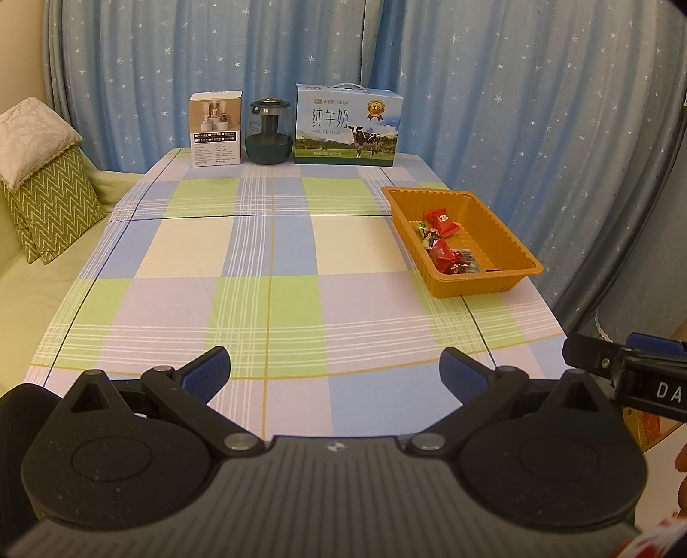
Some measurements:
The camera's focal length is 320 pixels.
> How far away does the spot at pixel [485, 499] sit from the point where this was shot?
Around 1.6 inches.
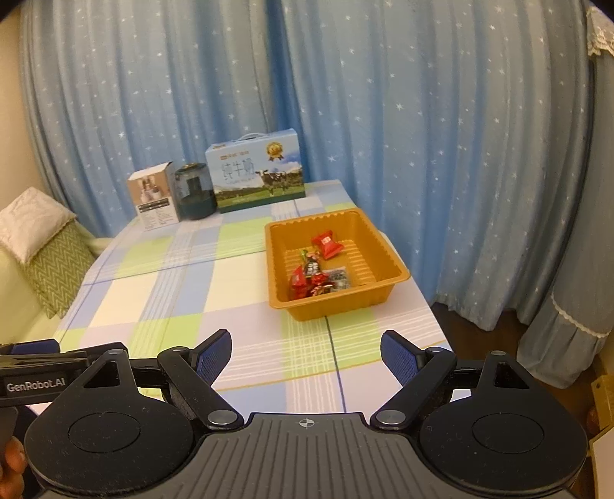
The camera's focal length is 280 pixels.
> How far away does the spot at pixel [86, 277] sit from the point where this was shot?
Around 26.0 inches.
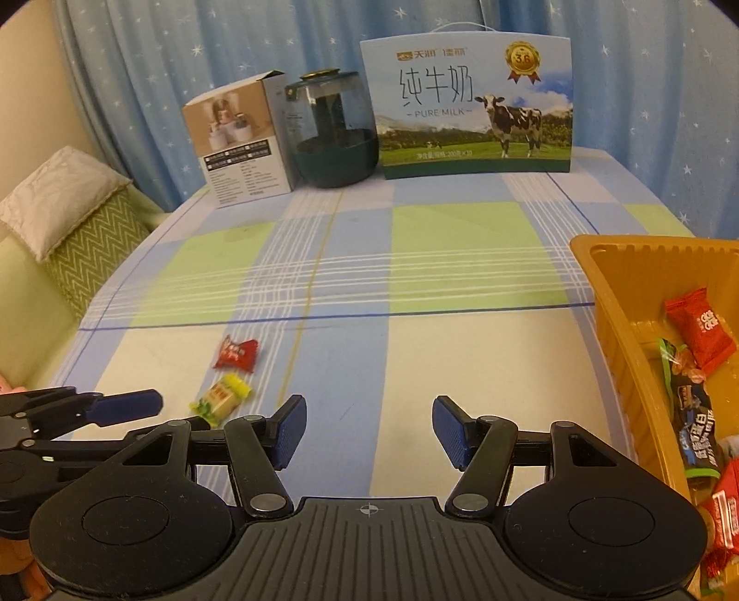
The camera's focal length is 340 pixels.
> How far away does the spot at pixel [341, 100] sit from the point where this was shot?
Around 15.3 inches.
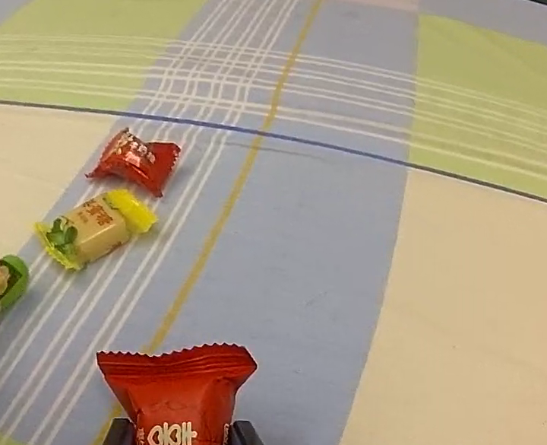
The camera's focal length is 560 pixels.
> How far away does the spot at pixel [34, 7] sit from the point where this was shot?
Around 15.9 inches.
